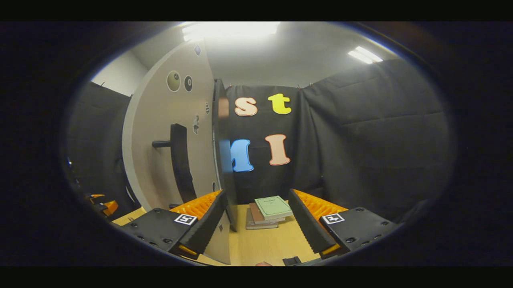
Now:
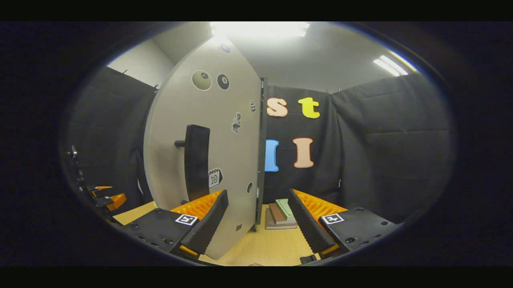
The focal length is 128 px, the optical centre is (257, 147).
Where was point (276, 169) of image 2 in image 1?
[251, 168]
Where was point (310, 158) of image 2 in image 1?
[285, 154]
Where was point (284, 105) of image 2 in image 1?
[254, 104]
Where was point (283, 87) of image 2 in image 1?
[252, 86]
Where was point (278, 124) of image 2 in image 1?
[248, 123]
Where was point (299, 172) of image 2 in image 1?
[275, 169]
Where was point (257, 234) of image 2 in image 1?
[238, 234]
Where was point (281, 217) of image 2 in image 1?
[259, 217]
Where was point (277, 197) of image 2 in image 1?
[255, 196]
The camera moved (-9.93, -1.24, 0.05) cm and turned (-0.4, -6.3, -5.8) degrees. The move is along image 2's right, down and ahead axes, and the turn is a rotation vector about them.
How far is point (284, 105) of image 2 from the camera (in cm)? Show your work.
Same point in image 1: (254, 104)
Lens distortion: too large to triangulate
Depth by eye: about 97.7 cm
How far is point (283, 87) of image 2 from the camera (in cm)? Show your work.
Same point in image 1: (252, 86)
Lens distortion: too large to triangulate
Depth by eye: about 100.3 cm
